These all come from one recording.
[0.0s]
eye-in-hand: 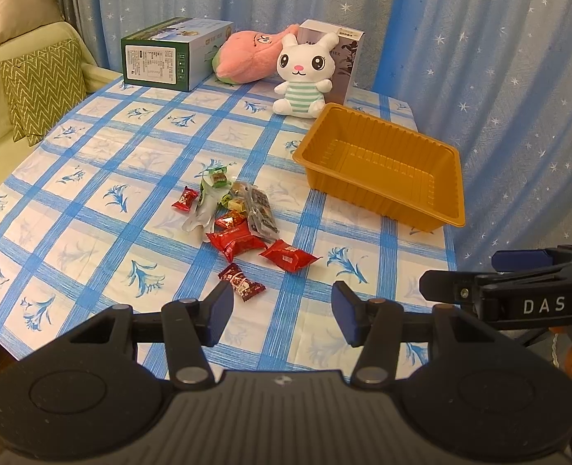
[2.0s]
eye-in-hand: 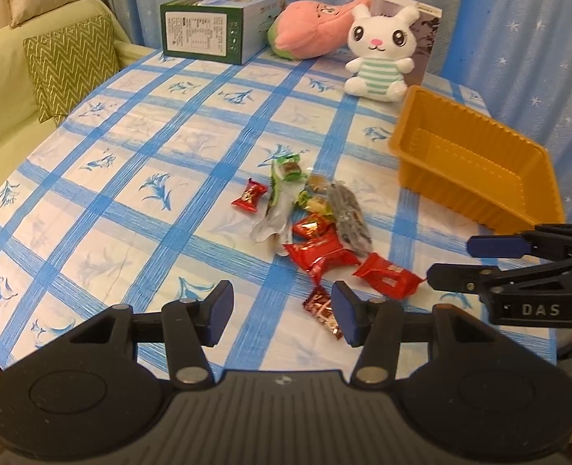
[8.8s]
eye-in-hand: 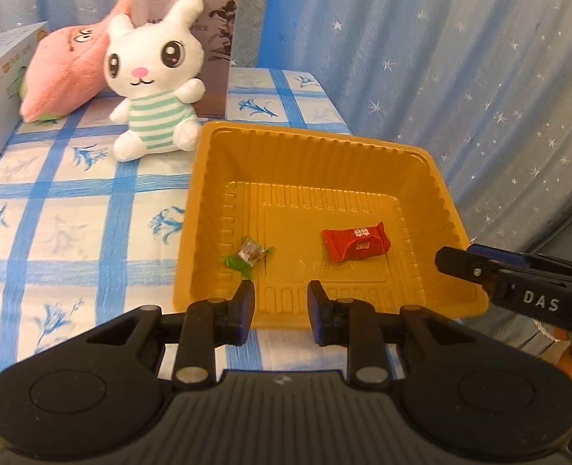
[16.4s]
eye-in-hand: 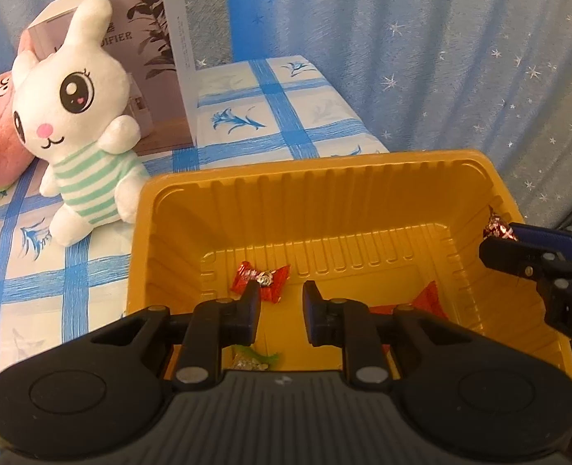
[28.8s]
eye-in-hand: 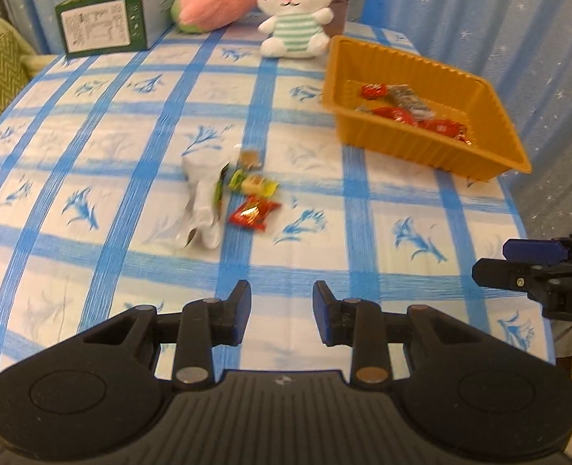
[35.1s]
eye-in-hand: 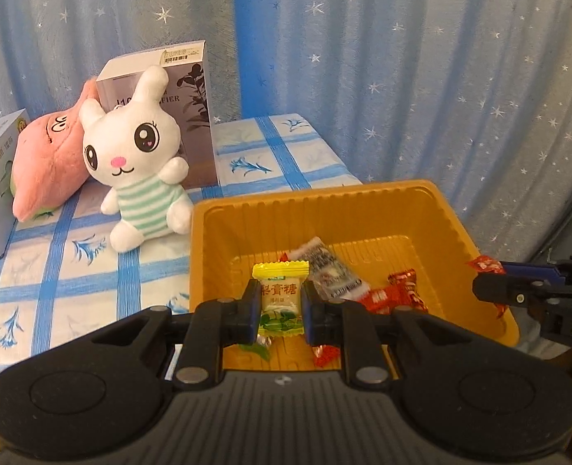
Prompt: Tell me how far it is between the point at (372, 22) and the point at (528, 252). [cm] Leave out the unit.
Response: 101.9

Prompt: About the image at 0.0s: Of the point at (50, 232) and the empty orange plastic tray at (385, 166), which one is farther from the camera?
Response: empty orange plastic tray at (385, 166)

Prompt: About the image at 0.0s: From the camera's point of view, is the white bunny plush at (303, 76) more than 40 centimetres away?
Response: Yes.

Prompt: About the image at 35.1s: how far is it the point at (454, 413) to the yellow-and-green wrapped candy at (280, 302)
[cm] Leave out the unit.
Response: 10.4

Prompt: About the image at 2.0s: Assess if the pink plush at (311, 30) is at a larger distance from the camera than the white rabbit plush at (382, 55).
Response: Yes.

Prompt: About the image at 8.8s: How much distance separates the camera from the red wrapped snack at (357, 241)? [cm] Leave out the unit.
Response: 29.9

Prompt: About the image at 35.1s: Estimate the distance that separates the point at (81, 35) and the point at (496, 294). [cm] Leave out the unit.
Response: 74.2

